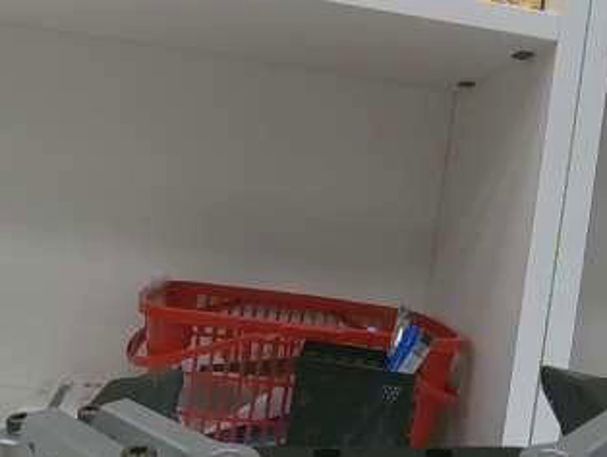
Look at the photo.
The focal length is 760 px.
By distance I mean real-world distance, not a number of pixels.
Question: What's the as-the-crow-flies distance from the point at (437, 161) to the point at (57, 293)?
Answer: ~37.8 cm

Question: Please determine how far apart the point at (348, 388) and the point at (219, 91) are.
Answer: ~35.4 cm

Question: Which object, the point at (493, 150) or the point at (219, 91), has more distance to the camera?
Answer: the point at (219, 91)

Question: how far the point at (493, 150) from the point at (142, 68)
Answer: ~33.0 cm

